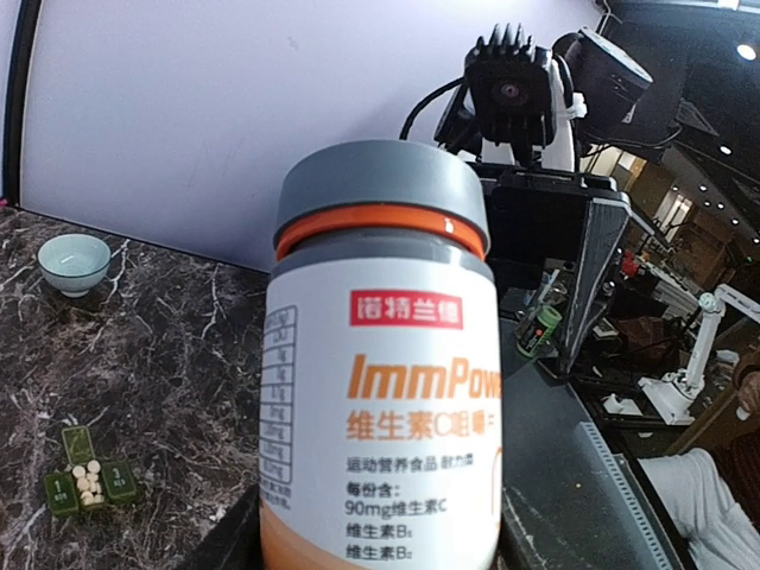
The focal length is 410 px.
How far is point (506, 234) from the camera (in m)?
0.21
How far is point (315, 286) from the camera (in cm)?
7.2
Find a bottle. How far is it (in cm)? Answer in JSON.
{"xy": [381, 418], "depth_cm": 6.3}
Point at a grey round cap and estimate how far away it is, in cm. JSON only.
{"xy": [358, 172], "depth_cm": 7.7}
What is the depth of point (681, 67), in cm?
48.7
